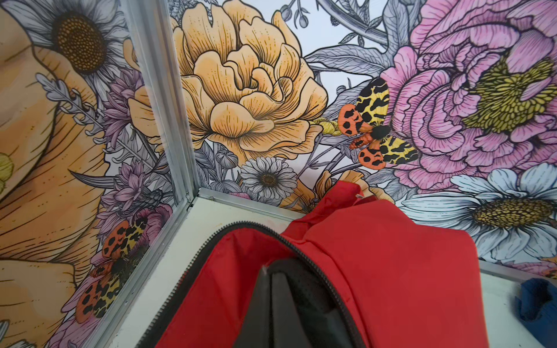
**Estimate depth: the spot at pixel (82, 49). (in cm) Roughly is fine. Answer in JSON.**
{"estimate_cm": 21}

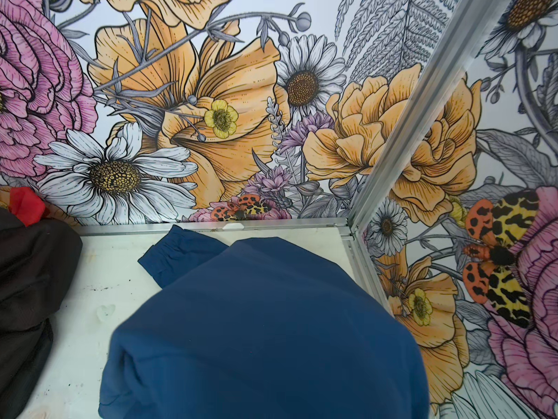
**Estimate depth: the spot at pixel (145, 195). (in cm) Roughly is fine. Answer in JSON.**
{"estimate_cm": 50}

